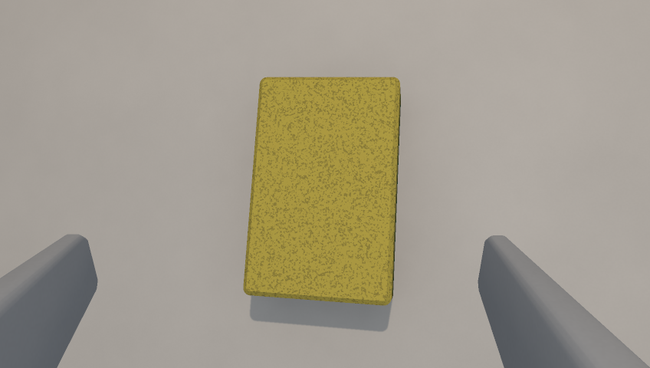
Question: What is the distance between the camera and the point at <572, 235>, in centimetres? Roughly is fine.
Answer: 22 centimetres

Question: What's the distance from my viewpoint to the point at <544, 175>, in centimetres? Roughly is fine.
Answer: 23 centimetres

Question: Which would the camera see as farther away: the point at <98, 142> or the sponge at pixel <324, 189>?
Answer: The point at <98, 142>

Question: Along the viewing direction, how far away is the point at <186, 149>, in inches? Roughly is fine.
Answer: 10 inches

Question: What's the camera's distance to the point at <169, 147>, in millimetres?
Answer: 261 millimetres

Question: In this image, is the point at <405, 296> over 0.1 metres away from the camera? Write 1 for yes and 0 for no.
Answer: 1

